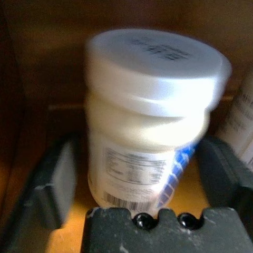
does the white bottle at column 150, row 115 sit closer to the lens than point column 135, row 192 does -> yes
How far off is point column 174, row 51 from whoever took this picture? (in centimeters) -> approximately 8.7 centimeters
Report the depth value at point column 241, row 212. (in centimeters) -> approximately 7.2 centimeters
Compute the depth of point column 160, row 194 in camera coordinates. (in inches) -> approximately 4.2 inches
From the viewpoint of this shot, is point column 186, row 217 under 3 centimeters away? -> no
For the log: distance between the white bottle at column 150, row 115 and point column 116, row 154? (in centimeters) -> approximately 2.5 centimeters
